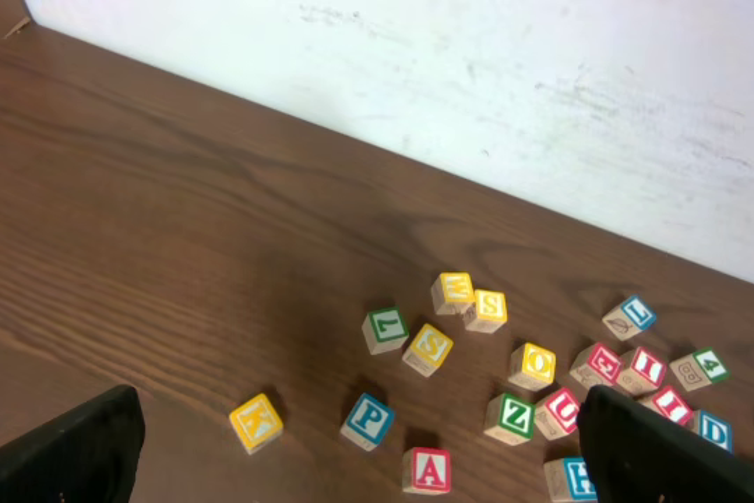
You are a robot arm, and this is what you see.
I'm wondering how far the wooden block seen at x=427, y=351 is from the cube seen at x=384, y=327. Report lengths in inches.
roughly 1.7 inches

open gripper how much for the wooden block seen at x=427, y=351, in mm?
roughly 30 millimetres

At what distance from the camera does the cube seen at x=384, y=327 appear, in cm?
roughly 39.7 centimetres

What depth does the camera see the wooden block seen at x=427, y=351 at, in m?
roughly 0.393 metres

